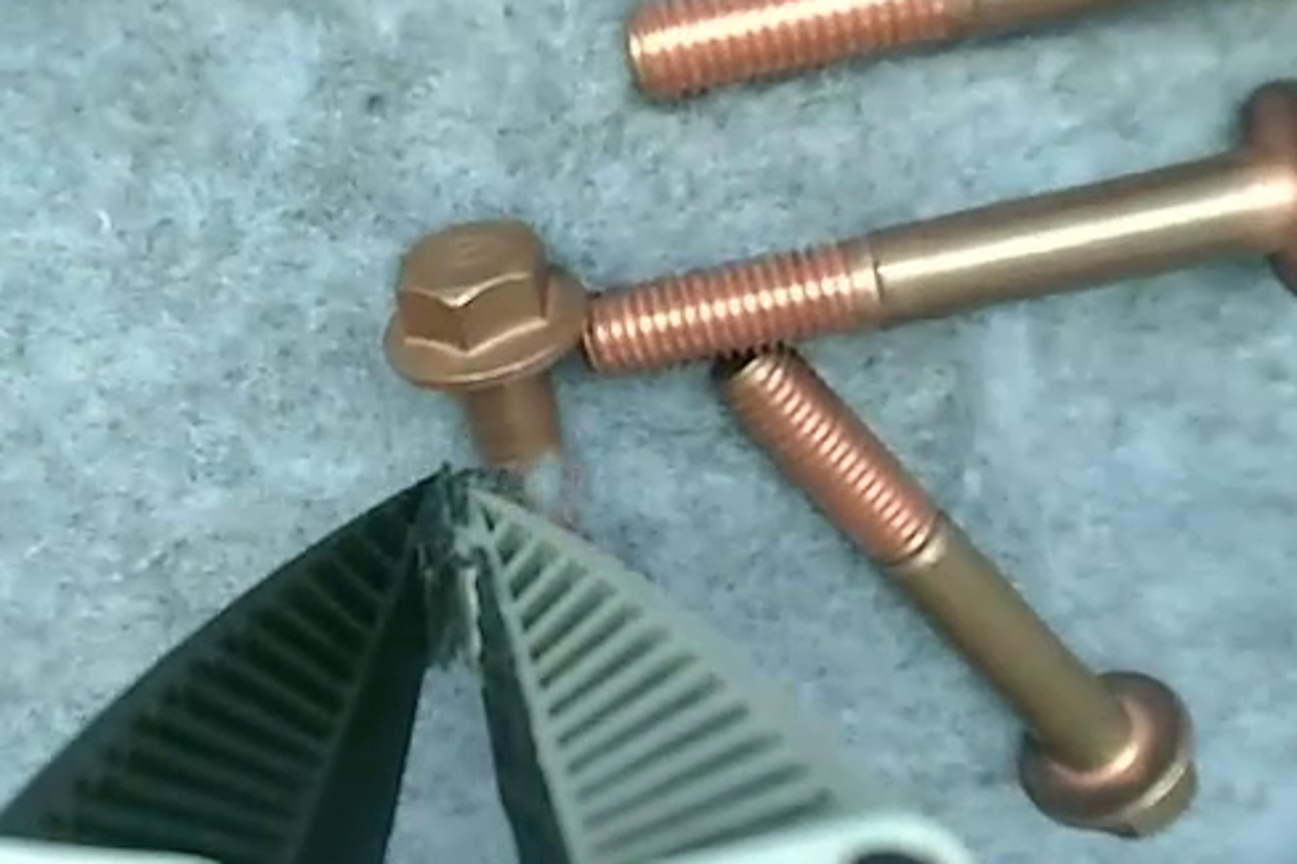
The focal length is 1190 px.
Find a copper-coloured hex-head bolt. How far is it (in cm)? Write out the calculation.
Pixel: (1109, 743)
Endpoints: (742, 425), (1178, 815)
Span in pixels = √((1178 − 742)² + (815 − 425)²) = 585 px
Physical span ≈ 6.8 cm
Depth = focal length × physical span ÷ span in pixels = 1190 × 6.8 ÷ 585 = 13.8 cm
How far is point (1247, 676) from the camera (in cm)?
14.4
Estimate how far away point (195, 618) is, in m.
0.150
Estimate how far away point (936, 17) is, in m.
0.105
